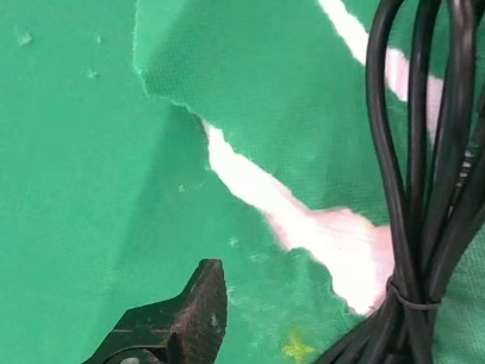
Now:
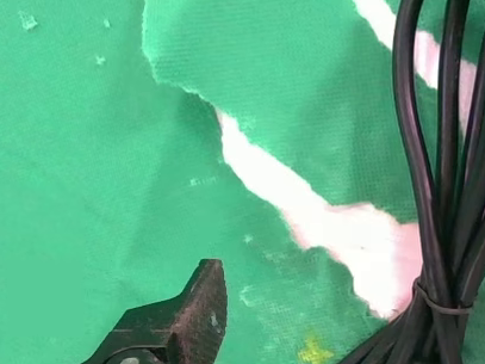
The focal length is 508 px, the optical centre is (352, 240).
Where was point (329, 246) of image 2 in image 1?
[309, 247]
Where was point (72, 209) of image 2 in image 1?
[65, 214]
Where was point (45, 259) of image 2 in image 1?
[39, 261]
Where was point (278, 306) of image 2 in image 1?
[262, 304]
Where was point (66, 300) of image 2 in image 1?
[59, 300]
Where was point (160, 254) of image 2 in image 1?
[150, 256]
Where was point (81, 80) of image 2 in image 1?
[74, 92]
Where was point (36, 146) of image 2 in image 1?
[30, 154]
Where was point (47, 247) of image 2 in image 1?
[40, 250]
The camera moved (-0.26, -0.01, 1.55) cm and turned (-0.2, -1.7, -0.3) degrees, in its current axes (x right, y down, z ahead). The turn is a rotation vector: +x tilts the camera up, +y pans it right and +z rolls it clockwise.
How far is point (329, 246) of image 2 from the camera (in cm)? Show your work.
In image 1: (309, 247)
Lens distortion: small
Without the rotation = (309, 247) rotated by (0.2, 1.7, 0.3) degrees = (324, 245)
Disparity in x = 324 - 329 = -5 px, too small to triangulate
Depth by eye ≈ 21.3 cm
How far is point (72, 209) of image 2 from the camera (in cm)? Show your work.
In image 1: (65, 214)
Lens distortion: small
Without the rotation = (65, 214) rotated by (0.2, 1.7, 0.3) degrees = (85, 211)
Disparity in x = 85 - 72 = 13 px
Pixels from centre = 85 - 352 = -267 px
Depth = (focal length * move right - pixels from centre * move ahead) / disparity = (508 * (-0.26) - (-267) * 1.55) / 13 = (-132.08 - (-413.85)) / 13 = 281.77 / 13 = 21.7 cm
